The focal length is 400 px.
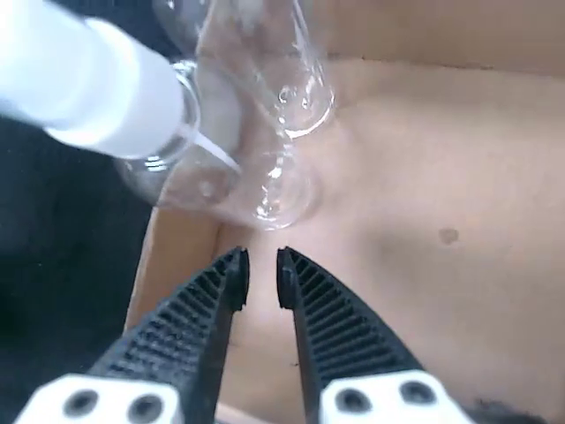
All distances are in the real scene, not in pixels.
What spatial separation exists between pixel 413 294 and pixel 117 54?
0.459ft

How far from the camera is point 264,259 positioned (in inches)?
7.21

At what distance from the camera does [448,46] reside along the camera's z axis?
15.5 centimetres

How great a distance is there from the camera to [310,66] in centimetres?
17.6

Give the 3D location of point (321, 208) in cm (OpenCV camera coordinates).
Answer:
(1.9, 0.1, 17.8)

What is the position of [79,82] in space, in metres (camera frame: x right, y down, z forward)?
(-0.033, -0.021, 0.067)

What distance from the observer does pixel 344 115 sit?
7.05 inches

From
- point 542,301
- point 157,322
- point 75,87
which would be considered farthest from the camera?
point 542,301

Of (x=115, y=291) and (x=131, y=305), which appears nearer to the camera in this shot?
(x=131, y=305)

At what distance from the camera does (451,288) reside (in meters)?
0.161

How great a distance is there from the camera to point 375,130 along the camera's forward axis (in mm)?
175

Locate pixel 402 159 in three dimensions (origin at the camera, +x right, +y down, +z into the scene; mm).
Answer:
(53, -20, 171)

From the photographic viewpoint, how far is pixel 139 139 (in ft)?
0.267

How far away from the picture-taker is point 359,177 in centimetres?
17.5

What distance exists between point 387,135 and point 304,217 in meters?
0.051

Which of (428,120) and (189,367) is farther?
(428,120)

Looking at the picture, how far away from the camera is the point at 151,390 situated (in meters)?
0.076

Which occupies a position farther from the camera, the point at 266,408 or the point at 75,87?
the point at 266,408

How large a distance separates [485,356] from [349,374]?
0.099 m

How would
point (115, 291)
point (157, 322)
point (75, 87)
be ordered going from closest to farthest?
point (75, 87) → point (157, 322) → point (115, 291)

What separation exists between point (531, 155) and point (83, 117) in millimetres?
159

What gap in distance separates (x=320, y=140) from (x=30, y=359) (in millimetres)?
187
